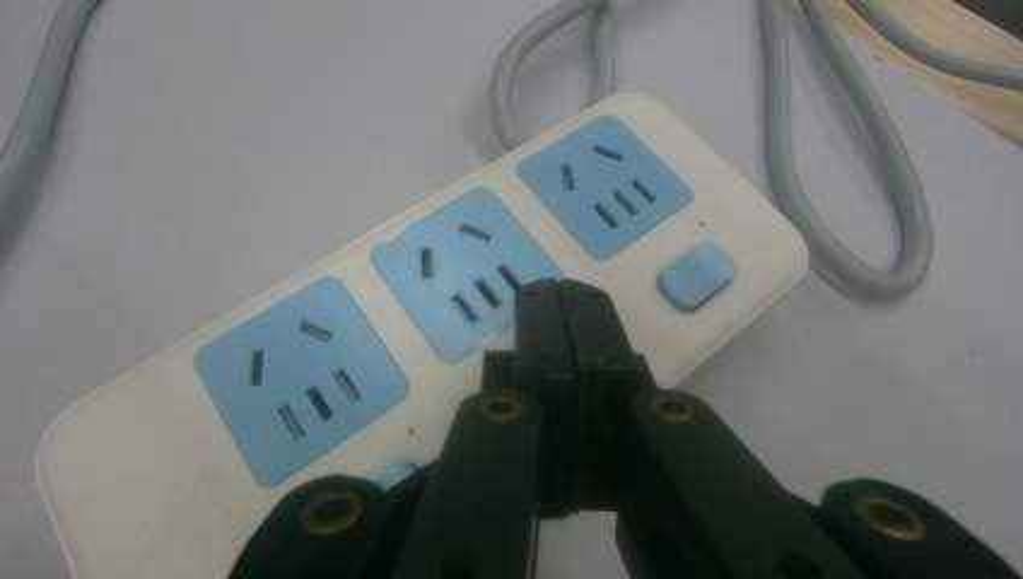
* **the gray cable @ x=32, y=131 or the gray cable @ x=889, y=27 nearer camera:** the gray cable @ x=32, y=131
